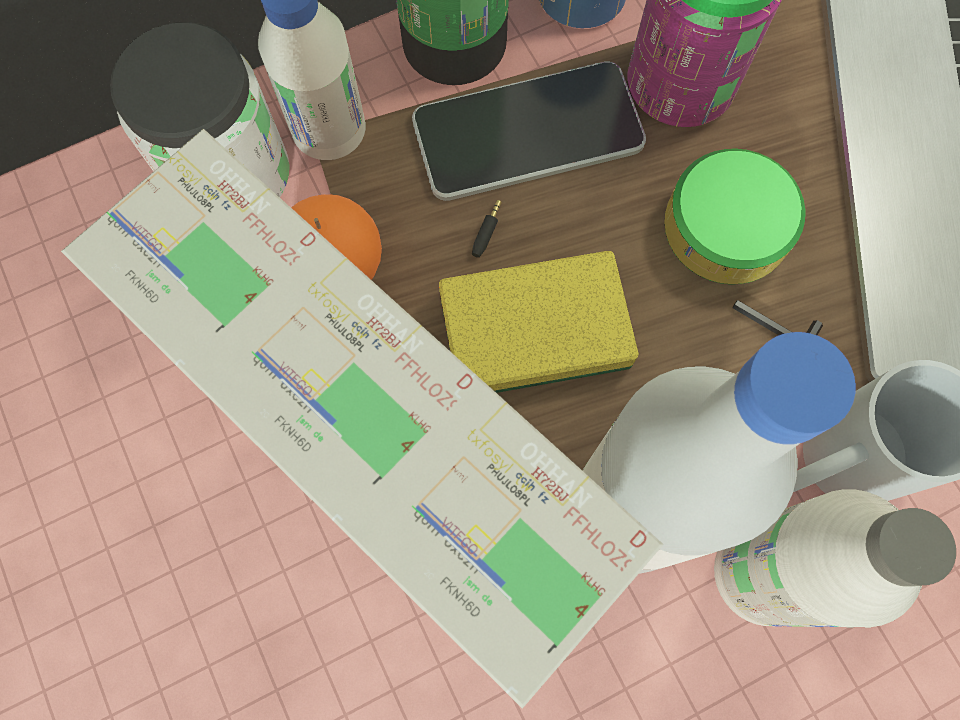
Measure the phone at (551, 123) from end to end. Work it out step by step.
Real span ≈ 15.2 cm
Opposite edges: (422, 156), (633, 103)
Span in pixels = √((633 − 422)² + (156 − 103)²) = 218 px
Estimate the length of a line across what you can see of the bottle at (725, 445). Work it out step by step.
Real span ≈ 7.0 cm
Opposite edges: (700, 367), (755, 536)
Span in pixels = √((755 − 700)² + (536 − 367)²) = 178 px
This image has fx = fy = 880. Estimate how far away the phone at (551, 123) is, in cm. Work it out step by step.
Distance from the camera = focal length × real span / span in pixels = 880 × 15.2 / 218 = 61.4 cm
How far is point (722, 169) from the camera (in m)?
0.568
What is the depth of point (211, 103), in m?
0.493
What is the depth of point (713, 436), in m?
0.296
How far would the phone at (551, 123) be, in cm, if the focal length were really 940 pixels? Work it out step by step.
Distance from the camera = focal length × real span / span in pixels = 940 × 15.2 / 218 = 65.5 cm
